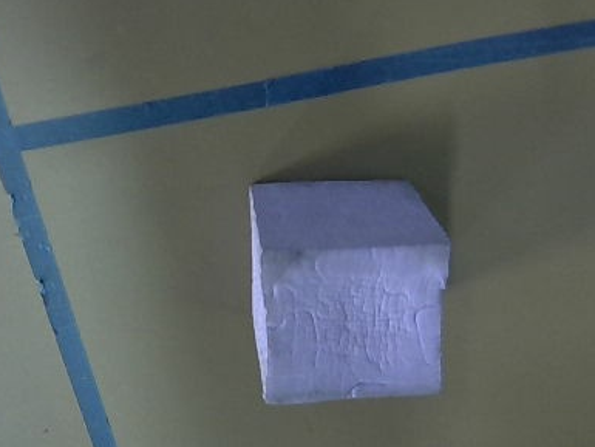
**Question:** Camera-to-surface at (x=533, y=248) range? Roughly is fine. Answer in a sentence.
**Answer:** The camera is 29 cm from the surface at (x=533, y=248).

**Question:** So how far away from us is the surface at (x=401, y=303) in this picture? Roughly is fine. Tell me briefly.
**Answer:** 23 cm or so.

**Question:** Estimate depth: the surface at (x=297, y=395). Roughly is fine. Answer in a sentence.
**Answer:** It's roughly 24 cm from the lens.

**Question:** What's the distance to the purple block at (x=350, y=307) from the camera position? Roughly is fine. Answer in a sentence.
**Answer:** It's roughly 23 cm from the lens.

**Question:** How far away does the surface at (x=359, y=79) sit from the point where this was shot? Roughly is fine. Tell me briefly.
**Answer:** Depth: 26 cm.

**Question:** Which has the lower depth value, the surface at (x=512, y=231) or the surface at (x=350, y=379)? Tell me briefly.
**Answer:** The surface at (x=350, y=379), it seems.

**Question:** Estimate, in the real 3D scene, the distance from the purple block at (x=350, y=307) to the surface at (x=357, y=243). Roughly is fine. Answer in a sentence.
**Answer:** The distance is about 2 cm.

